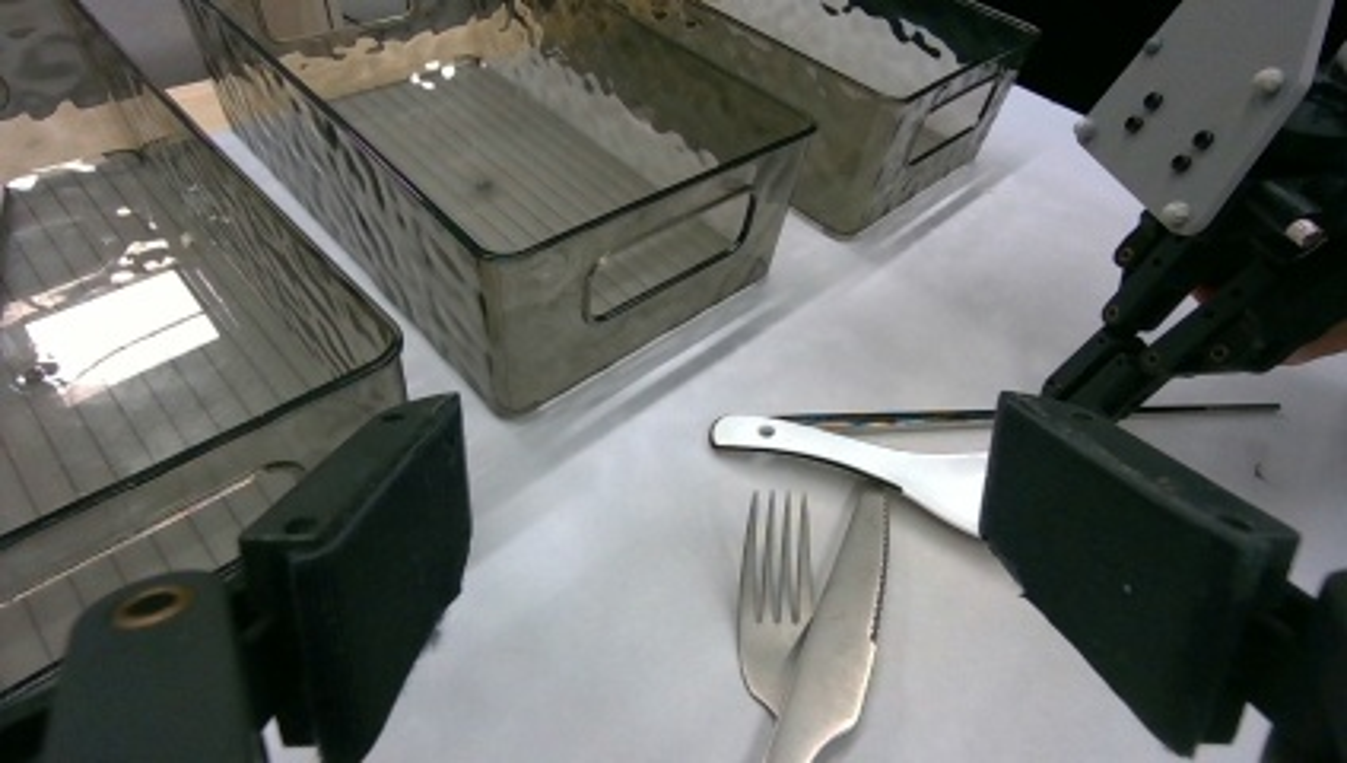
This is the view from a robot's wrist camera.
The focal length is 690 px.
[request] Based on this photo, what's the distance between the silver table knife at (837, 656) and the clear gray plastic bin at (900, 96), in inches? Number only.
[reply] 9.1
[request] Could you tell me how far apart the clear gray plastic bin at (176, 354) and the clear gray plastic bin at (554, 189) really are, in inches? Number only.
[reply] 7.0
